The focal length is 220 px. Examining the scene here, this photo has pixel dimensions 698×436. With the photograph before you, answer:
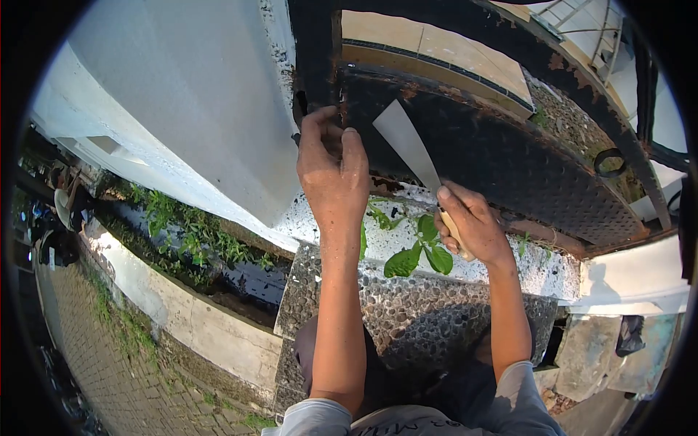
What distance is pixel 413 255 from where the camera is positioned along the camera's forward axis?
0.38 metres

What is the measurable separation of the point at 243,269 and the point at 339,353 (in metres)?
1.65

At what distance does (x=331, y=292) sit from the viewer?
217 mm

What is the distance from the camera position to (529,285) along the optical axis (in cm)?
46.1

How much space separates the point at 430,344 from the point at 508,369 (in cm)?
30.4

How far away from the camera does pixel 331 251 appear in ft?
0.68

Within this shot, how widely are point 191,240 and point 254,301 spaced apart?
667 millimetres

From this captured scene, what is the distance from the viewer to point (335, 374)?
0.755 feet

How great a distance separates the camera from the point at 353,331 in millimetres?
233

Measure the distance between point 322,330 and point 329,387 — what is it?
0.08m

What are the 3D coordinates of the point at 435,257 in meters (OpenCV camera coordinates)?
(0.138, 0.052, 0.368)

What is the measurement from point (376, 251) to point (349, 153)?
30.6 centimetres

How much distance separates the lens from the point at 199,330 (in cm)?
104.2

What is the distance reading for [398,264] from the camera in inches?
14.52

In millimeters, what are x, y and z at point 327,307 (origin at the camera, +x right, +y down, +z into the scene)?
(-29, 84, 225)

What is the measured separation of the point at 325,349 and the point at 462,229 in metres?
0.20

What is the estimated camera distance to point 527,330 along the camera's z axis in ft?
0.77

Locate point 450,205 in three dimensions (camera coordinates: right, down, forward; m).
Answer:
(0.098, -0.023, 0.215)
